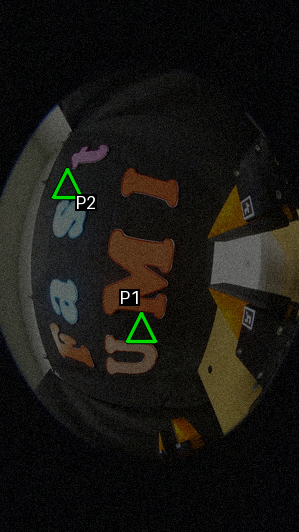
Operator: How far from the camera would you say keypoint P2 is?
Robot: About 47.2 cm
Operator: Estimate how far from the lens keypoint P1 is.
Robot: About 54.7 cm
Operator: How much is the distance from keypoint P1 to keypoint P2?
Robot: About 86.1 cm
